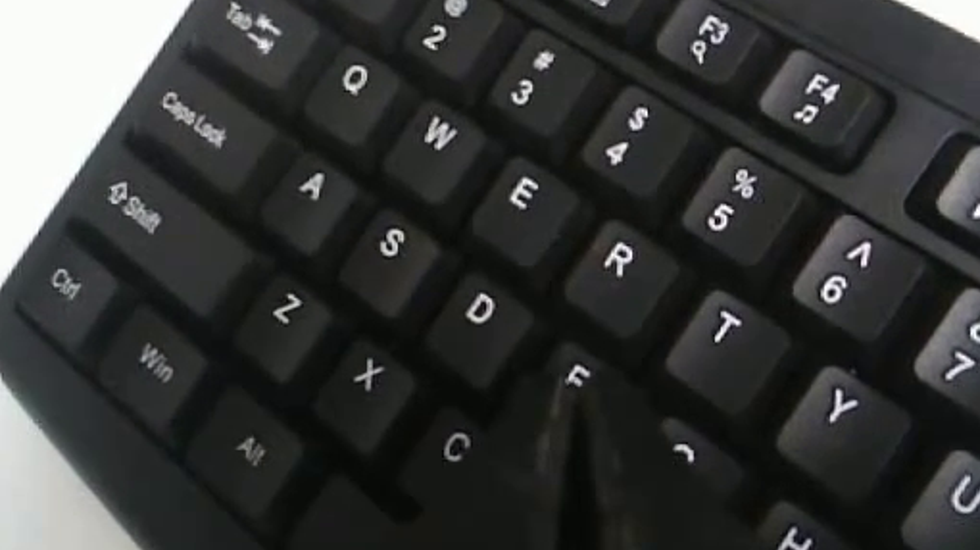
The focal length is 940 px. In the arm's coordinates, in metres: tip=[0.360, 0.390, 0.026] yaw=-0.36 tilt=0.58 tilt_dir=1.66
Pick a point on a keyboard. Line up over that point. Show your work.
Keyboard: at (490, 116)
Where the gripper would land: (609, 478)
Gap right in the picture ~ -0.021 m
Gap up in the picture ~ 0.057 m
Picture right, in the arm's axes = (cos(yaw), sin(yaw)) = (cos(-0.36), sin(-0.36)) = (0.936, -0.352)
Picture up, in the arm's axes = (-sin(yaw), cos(yaw)) = (0.352, 0.936)
Move = gap right * picture right + gap up * picture up = -0.021 * (0.936, -0.352) + 0.057 * (0.352, 0.936) = (0.000, 0.061) m
Goal = tip + move = (0.360, 0.390) + (0.000, 0.061) = (0.360, 0.451) m
Length of the move = sqrt(0.000**2 + 0.061**2) = 0.061 m
Lined up to begin with (within 0.02 m)? 0.061 >= 0.02, so no
